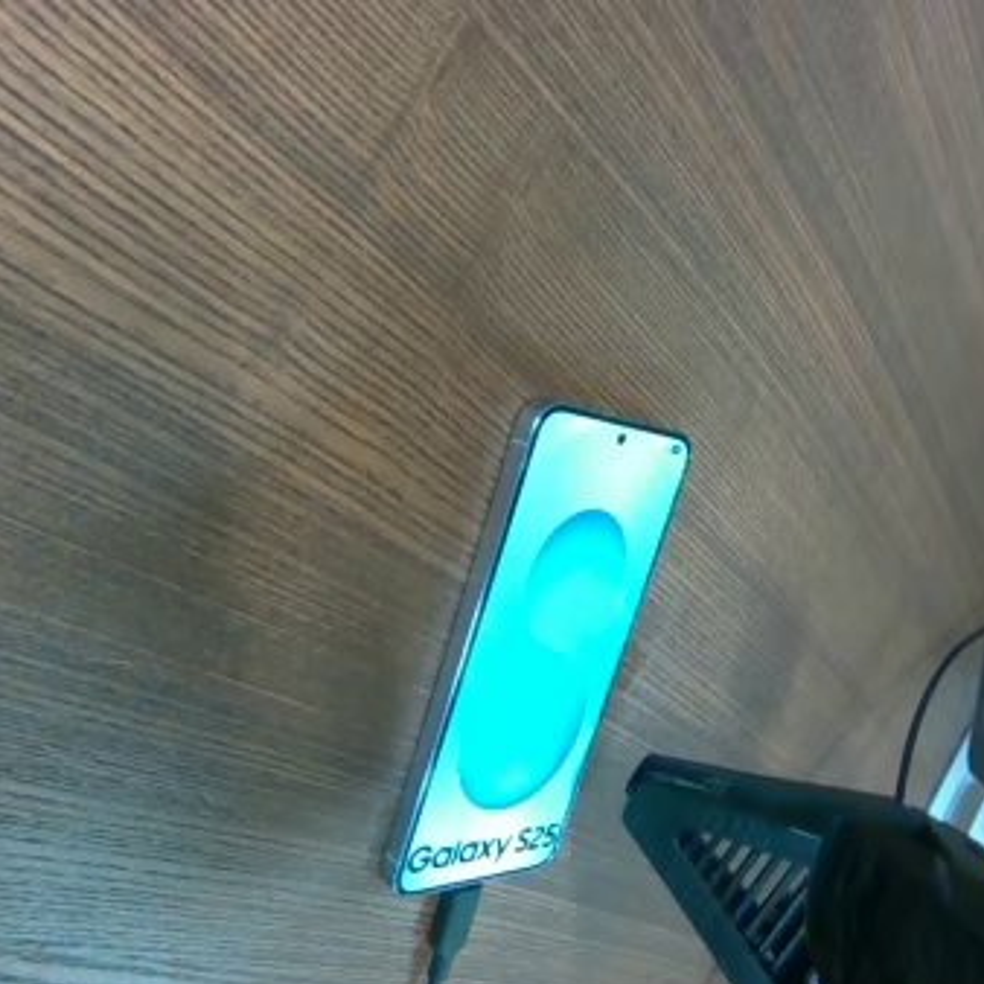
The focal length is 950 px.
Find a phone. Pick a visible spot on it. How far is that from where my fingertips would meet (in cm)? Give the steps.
Where the fingertips would meet: at (359, 860), depth ≈ 9.5 cm
Phone: at (589, 484), depth ≈ 25.7 cm
Ahead = object depth - fingertip depth = 25.7 - 9.5 = 16.2 cm
Right of the fingertips ≈ 6.1 cm
Down from the fingertips ≈ -4.5 cm
Distance = sqrt(ahead^2 + right^2 + down^2) = sqrt(16.2^2 + 6.1^2 + (-4.5)^2) = 17.9 cm
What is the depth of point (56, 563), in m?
0.18
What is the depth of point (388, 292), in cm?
20.6
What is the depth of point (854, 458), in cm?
36.5
